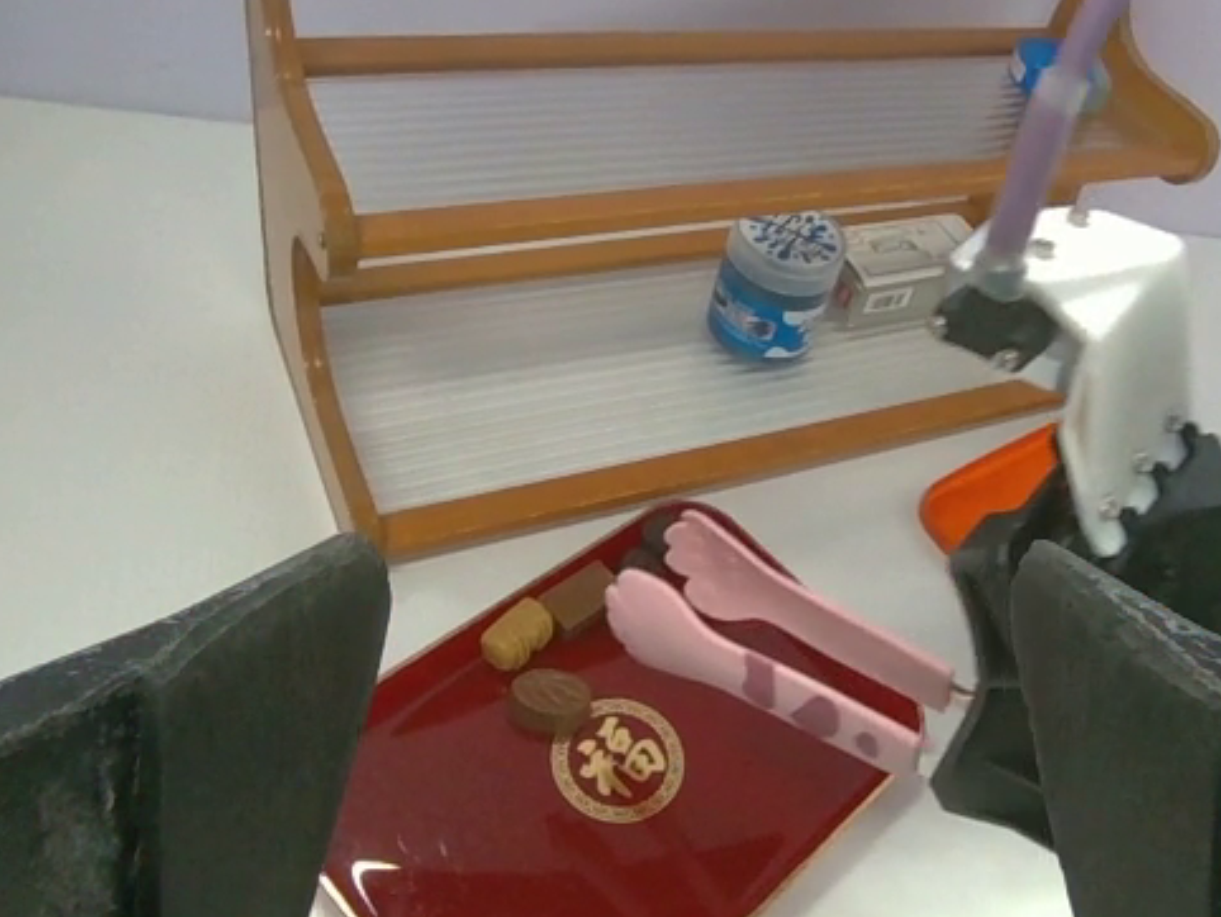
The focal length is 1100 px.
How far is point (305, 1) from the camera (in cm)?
63.0
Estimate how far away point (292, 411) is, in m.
0.54
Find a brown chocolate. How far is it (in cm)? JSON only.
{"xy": [550, 700], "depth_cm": 45.6}
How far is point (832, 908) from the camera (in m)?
0.44
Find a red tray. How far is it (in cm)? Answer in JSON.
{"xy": [543, 880], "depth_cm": 41.6}
